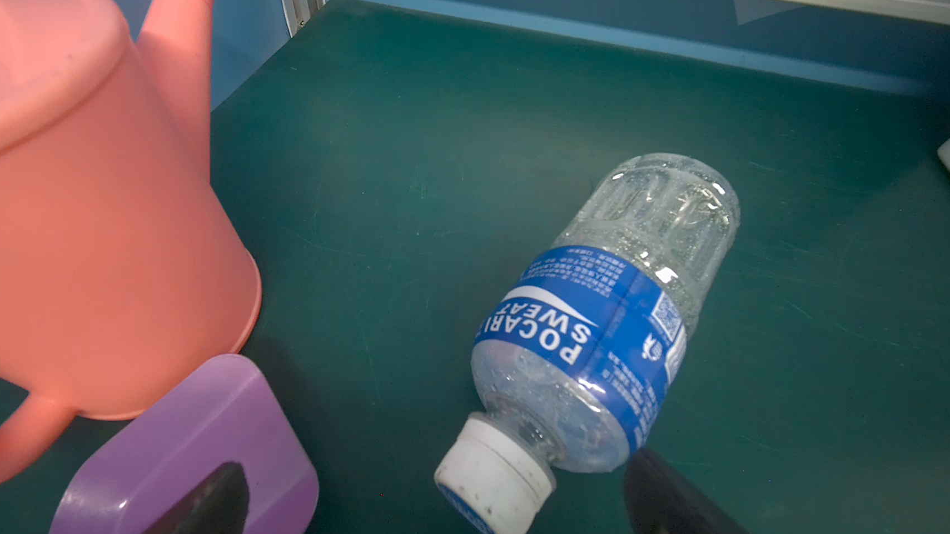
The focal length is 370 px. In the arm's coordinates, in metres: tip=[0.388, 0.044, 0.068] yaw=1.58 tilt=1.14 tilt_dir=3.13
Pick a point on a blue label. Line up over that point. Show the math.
Blue label: pixel (587, 310)
Spot straight below the gripper: (420, 502)
Offset right in the image: about 0.048 m
Offset up in the image: about 0.039 m
Image right, in the arm's axes = (cos(yaw), sin(yaw)) = (cos(1.58), sin(1.58)) = (-0.009, 1.000)
Image up, in the arm's axes = (-sin(yaw), cos(yaw)) = (-1.000, -0.009)
Move = offset right * image right + offset up * image up = 0.048 * (-0.009, 1.000) + 0.039 * (-1.000, -0.009) = (-0.039, 0.048) m
Goal = tip + move = (0.388, 0.044) + (-0.039, 0.048) = (0.349, 0.092) m
Length of the move = sqrt((-0.039)^2 + 0.048^2) = 0.062 m
Lined up already (within 0.02 m)? 0.062 >= 0.02, so no
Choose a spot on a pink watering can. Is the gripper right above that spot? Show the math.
Pink watering can: pixel (83, 275)
Spot straight below the gripper: (420, 502)
Offset right in the image: about -0.092 m
Offset up in the image: about 0.040 m
Image right, in the arm's axes = (cos(yaw), sin(yaw)) = (cos(1.58), sin(1.58)) = (-0.009, 1.000)
Image up, in the arm's axes = (-sin(yaw), cos(yaw)) = (-1.000, -0.009)
Move = offset right * image right + offset up * image up = -0.092 * (-0.009, 1.000) + 0.040 * (-1.000, -0.009) = (-0.039, -0.092) m
Goal = tip + move = (0.388, 0.044) + (-0.039, -0.092) = (0.349, -0.048) m
Length of the move = sqrt((-0.039)^2 + (-0.092)^2) = 0.100 m
Lined up (within 0.02 m)? 0.100 >= 0.02, so no
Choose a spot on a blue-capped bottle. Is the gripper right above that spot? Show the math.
Blue-capped bottle: pixel (579, 344)
Spot straight below the gripper: (420, 502)
Offset right in the image: about 0.044 m
Offset up in the image: about 0.029 m
Image right, in the arm's axes = (cos(yaw), sin(yaw)) = (cos(1.58), sin(1.58)) = (-0.009, 1.000)
Image up, in the arm's axes = (-sin(yaw), cos(yaw)) = (-1.000, -0.009)
Move = offset right * image right + offset up * image up = 0.044 * (-0.009, 1.000) + 0.029 * (-1.000, -0.009) = (-0.029, 0.044) m
Goal = tip + move = (0.388, 0.044) + (-0.029, 0.044) = (0.359, 0.088) m
Length of the move = sqrt((-0.029)^2 + 0.044^2) = 0.053 m
Lined up (within 0.02 m)? 0.053 >= 0.02, so no
